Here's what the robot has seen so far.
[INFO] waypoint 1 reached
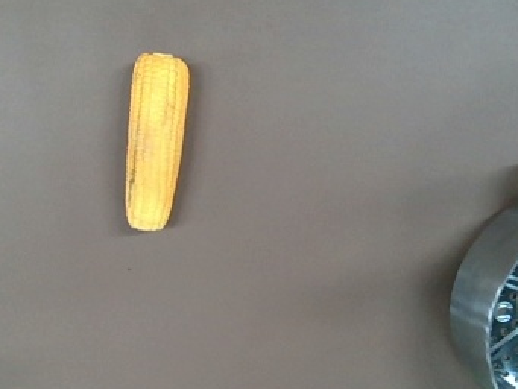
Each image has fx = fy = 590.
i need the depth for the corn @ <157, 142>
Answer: I'd estimate 50.6 centimetres.
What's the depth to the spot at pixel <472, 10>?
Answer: Approximately 57.1 centimetres.
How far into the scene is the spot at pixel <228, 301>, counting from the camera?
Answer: 58.0 centimetres.
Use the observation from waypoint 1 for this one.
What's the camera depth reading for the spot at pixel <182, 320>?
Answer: Around 57.6 centimetres.
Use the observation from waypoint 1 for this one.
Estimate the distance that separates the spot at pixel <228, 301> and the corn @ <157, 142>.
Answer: ~17.8 centimetres
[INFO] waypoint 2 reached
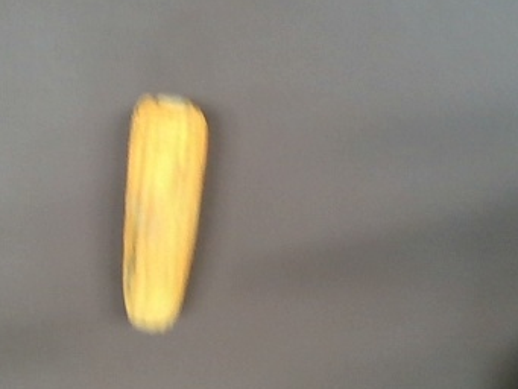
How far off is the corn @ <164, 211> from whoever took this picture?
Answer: Maybe 37.7 centimetres.
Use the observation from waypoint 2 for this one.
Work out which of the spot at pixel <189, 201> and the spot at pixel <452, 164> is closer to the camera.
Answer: The spot at pixel <189, 201> is closer to the camera.
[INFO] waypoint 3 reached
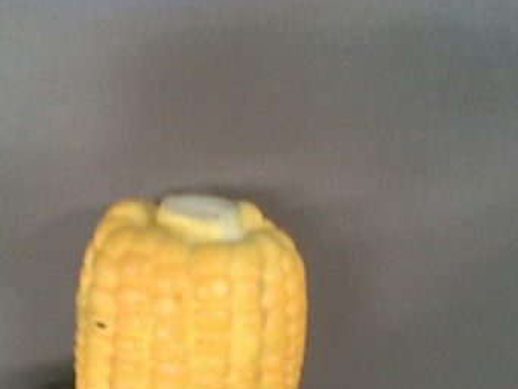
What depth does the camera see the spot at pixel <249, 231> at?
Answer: It's 12.5 centimetres away.
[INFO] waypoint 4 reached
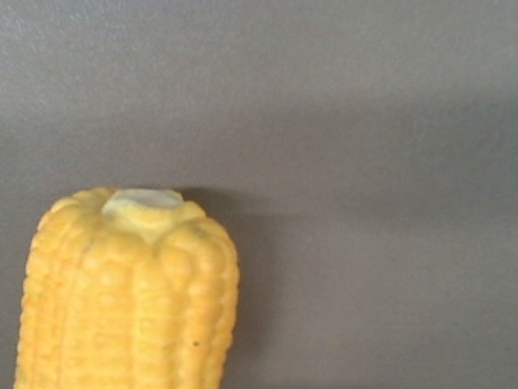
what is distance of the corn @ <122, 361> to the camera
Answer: About 11.9 centimetres from the camera.
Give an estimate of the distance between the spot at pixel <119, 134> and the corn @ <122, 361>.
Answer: About 6.1 centimetres, straight-line.
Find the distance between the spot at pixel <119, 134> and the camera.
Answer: 15.3 centimetres or so.
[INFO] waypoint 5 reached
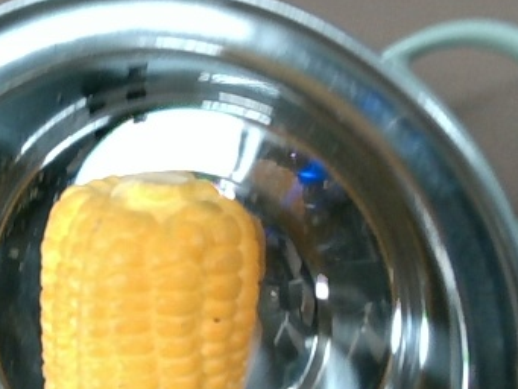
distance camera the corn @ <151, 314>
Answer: It's about 11.6 centimetres away.
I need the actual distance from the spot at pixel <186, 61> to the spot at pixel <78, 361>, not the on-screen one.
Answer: The distance is about 10.4 centimetres.
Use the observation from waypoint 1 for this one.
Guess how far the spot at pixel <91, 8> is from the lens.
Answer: Its depth is about 52.6 centimetres.
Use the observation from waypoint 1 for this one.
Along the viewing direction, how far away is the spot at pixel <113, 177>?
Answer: 54.9 centimetres, roughly.
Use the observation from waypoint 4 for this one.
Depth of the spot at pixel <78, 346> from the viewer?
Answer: Maybe 11.9 centimetres.
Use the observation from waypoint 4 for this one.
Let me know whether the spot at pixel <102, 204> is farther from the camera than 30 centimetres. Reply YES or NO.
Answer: NO
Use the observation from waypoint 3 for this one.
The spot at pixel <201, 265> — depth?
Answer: 11.4 centimetres from the camera.
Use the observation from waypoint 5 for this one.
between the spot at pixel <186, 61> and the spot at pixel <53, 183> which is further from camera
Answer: The spot at pixel <53, 183> sits farther back.
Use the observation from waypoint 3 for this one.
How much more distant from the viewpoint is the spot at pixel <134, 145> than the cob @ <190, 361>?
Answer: About 3.2 centimetres.
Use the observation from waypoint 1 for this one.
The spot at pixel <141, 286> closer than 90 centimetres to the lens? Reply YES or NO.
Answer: YES
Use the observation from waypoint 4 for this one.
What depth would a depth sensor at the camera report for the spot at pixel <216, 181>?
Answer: Close to 15.4 centimetres.
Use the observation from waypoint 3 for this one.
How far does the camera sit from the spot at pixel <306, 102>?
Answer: It's roughly 14.8 centimetres from the lens.
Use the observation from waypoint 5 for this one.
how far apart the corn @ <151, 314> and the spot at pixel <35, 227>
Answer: Looks like 16.2 centimetres.
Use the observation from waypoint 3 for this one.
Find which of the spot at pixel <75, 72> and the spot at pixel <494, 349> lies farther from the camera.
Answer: The spot at pixel <494, 349>.
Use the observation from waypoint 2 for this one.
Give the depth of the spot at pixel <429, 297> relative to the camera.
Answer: I'd estimate 45.9 centimetres.
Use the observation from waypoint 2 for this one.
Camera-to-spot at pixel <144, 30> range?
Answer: Approximately 39.7 centimetres.
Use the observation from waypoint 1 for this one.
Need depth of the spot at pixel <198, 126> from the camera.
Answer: The spot at pixel <198, 126> sits about 55.3 centimetres away.
